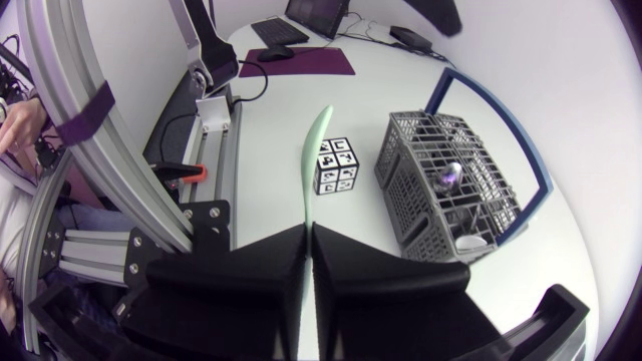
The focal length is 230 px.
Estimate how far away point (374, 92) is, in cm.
58.0
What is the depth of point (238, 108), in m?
0.445
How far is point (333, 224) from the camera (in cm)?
32.5
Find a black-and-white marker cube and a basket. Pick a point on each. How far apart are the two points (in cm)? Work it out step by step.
Black-and-white marker cube: pixel (337, 163), depth: about 32.0 cm
Basket: pixel (428, 140), depth: about 28.8 cm
Offset across the image: about 13.2 cm
Depth offset = 32.0 - 28.8 = 3.2 cm
Distance = sqrt(offset across the image^2 + depth offset^2) = sqrt(13.2^2 + 3.2^2) = 13.6 cm
